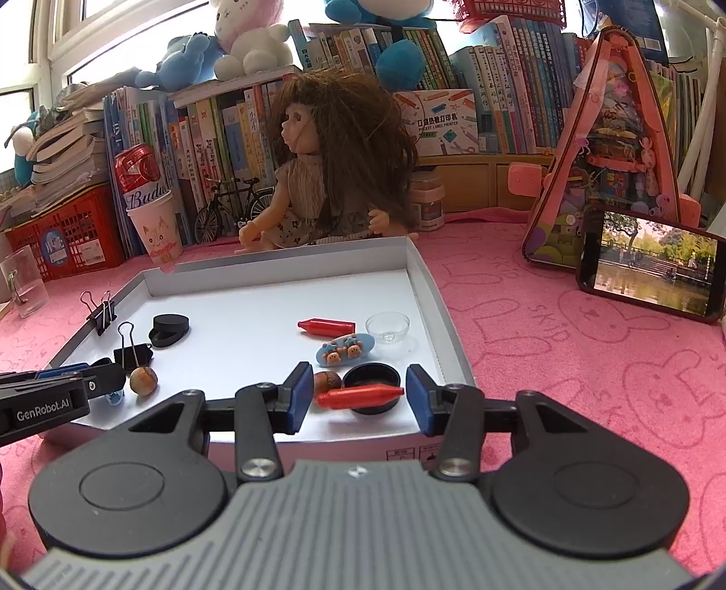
Q: Need to know the nearer one: the surface at (105, 134) or the surface at (326, 266).
A: the surface at (326, 266)
Q: Not the pixel distance, the real one: how far is the surface at (628, 282) from the surface at (395, 92)?
A: approximately 37.0 cm
Q: hey which is further back, the surface at (395, 92) or the surface at (196, 351)
A: the surface at (395, 92)
Q: Camera-to-surface at (628, 282) range?
A: approximately 23.2 cm
Q: What depth does the camera see the surface at (563, 446) at?
A: approximately 5.6 cm
Q: What's the depth to the surface at (374, 96)?
A: approximately 32.1 cm
